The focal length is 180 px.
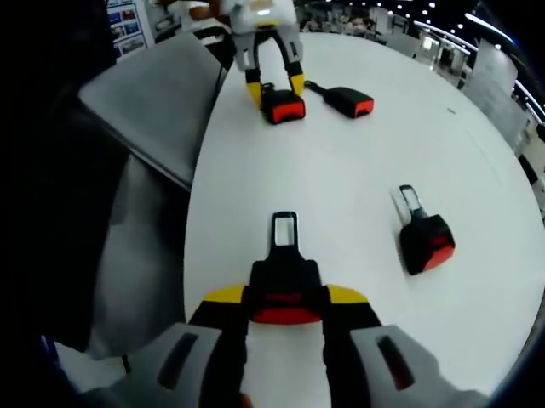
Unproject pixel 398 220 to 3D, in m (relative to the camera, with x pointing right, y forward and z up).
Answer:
(0.119, 0.150, -0.013)

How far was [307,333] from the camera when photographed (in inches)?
4.45

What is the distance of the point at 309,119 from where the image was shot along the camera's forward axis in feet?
0.765

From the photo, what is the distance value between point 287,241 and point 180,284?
167 mm

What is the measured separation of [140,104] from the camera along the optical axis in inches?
5.56

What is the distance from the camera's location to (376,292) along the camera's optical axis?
122mm

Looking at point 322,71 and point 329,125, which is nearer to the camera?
point 329,125

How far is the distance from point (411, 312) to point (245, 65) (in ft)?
1.130

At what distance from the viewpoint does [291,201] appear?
0.171m

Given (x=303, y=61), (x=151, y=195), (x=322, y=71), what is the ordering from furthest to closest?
(x=303, y=61) > (x=322, y=71) > (x=151, y=195)

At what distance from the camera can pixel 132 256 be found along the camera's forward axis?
14.2 centimetres

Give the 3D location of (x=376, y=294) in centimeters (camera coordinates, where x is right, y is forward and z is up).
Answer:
(8.2, 12.1, -7.2)

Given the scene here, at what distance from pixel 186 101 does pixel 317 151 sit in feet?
0.791

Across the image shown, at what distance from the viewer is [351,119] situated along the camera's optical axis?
0.752 ft

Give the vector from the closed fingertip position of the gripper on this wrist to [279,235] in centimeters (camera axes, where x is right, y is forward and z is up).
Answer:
(-0.3, 2.9, 3.7)

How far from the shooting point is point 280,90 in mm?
236

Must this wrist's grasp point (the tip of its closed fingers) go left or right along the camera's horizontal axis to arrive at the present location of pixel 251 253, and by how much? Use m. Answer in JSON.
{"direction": "left", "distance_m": 0.027}

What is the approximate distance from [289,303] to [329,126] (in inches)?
8.67

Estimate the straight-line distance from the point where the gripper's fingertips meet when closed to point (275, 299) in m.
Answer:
0.026

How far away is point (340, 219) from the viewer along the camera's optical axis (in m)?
0.157

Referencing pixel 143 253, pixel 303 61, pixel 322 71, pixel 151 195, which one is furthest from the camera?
pixel 303 61

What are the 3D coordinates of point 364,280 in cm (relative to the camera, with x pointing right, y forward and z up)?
(7.1, 12.8, -6.1)

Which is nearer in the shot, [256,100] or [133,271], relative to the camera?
[133,271]

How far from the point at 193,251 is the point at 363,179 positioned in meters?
0.186

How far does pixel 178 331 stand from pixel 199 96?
0.381 metres

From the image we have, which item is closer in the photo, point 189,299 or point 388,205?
point 189,299

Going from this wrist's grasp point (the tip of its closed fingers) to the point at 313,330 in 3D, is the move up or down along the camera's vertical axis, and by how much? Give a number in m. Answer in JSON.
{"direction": "down", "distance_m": 0.033}
